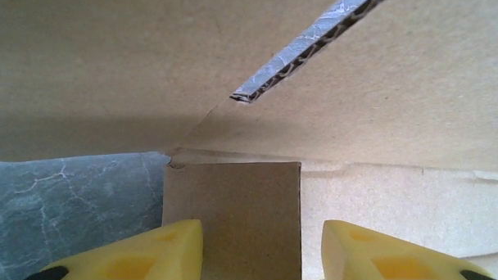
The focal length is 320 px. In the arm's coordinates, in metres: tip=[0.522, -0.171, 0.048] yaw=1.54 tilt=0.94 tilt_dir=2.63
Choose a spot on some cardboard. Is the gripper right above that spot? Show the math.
Cardboard: pixel (246, 203)
Going straight down, the gripper lands at: (262, 235)
Gap right in the picture ≈ -0.008 m
Gap up in the picture ≈ 0.008 m
Picture right, in the arm's axes = (cos(yaw), sin(yaw)) = (cos(1.54), sin(1.54)) = (0.031, 1.000)
Picture up, in the arm's axes = (-sin(yaw), cos(yaw)) = (-1.000, 0.031)
Move = gap right × picture right + gap up × picture up = -0.008 × (0.031, 1.000) + 0.008 × (-1.000, 0.031) = (-0.008, -0.008) m
Target = tip + move = (0.522, -0.171) + (-0.008, -0.008) = (0.514, -0.179) m
Length of the move = √((-0.008)² + (-0.008)²) = 0.011 m
Lined up (within 0.02 m)? 0.011 < 0.02, so yes
